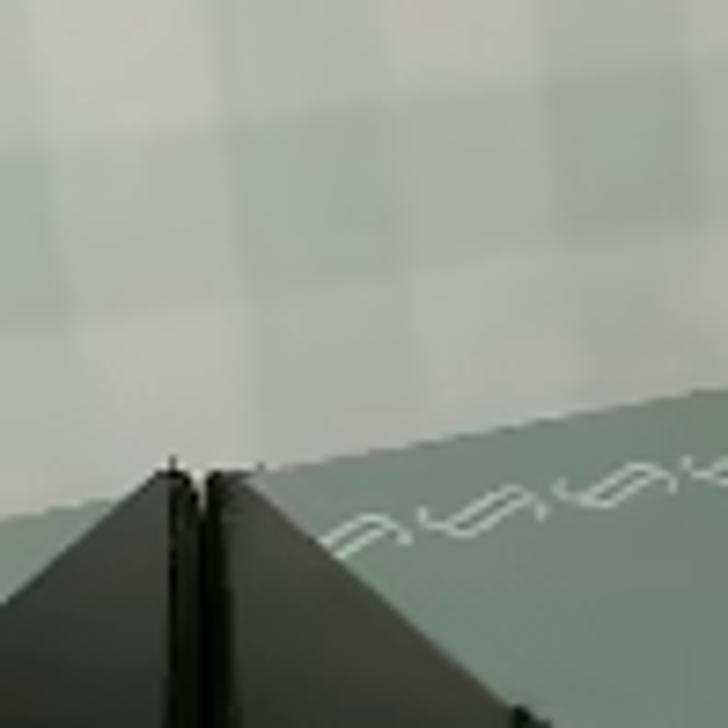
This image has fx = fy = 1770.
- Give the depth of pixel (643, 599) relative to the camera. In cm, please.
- 42.5 centimetres
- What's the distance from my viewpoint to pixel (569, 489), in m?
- 0.417 metres
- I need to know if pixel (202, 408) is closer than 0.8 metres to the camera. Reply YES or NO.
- YES
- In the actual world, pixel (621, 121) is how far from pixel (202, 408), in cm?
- 12.2 centimetres
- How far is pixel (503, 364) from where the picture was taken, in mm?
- 409 millimetres
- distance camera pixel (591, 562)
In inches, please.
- 16.5 inches
